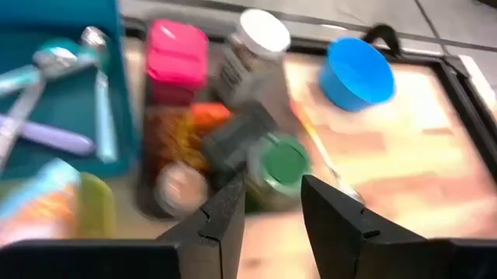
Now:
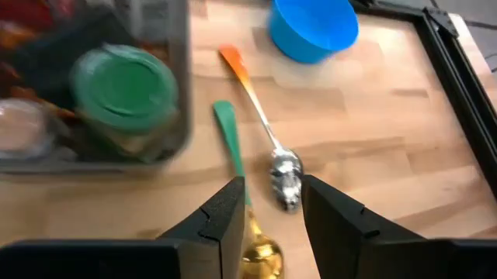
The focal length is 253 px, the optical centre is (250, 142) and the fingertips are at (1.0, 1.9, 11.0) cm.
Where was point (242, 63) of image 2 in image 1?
[305, 114]
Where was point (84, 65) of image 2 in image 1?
[258, 150]
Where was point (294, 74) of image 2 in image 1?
[344, 120]
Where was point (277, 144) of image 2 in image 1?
[341, 183]
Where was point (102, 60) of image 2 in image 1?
[269, 146]
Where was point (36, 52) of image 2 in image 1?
[220, 140]
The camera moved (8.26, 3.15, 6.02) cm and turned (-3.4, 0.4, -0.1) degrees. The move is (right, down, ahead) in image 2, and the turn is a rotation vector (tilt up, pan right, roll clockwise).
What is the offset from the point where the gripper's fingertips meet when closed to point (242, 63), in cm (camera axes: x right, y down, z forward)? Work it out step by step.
Match in image 1: (305, 114)
Lens distortion: small
With the camera's turn undone = (305, 114) rotated by (3.4, -0.4, 0.1) degrees = (304, 99)
Shift in x = 304 - 242 = 62 px
Pixels from centre = 304 - 250 = 54 px
Depth = (focal length · move right - pixels from centre · move ahead) / shift = (253 · 8.26 - 54 · 6.02) / 62 = (2089.78 - 325.08) / 62 = 1764.7 / 62 = 28.5 cm
Right of the camera = (x - centre x) · depth / focal length = (242 - 250) · 28.5 / 253 = -0.9 cm
Down from the camera = (y - centre y) · depth / focal length = (63 - 142) · 28.5 / 253 = -8.9 cm
From the fingertips = (right, down, depth) - fingertips = (-0.9, -8.9, 28.5) - (1.0, 1.9, 11.0) = (-1.9, -10.8, 17.5) cm
Is that point where the fingertips would close? no
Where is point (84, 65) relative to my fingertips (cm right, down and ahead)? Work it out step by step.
Match in image 1: (258, 150)
Lens distortion: small
With the camera's turn undone = (258, 150) rotated by (3.4, -0.4, 0.1) degrees = (256, 135)
Shift in x = 256 - 84 = 172 px
Pixels from centre = 256 - 250 = 6 px
Depth = (focal length · move right - pixels from centre · move ahead) / shift = (253 · 8.26 - 6 · 6.02) / 172 = (2089.78 - 36.12) / 172 = 2053.66 / 172 = 11.9 cm
Right of the camera ≈ -8.0 cm
Down from the camera ≈ -3.7 cm
From the fingertips = (right, down, depth) - fingertips = (-8.0, -3.7, 11.9) - (1.0, 1.9, 11.0) = (-9.0, -5.6, 0.9) cm
Is that point where the fingertips would close? no
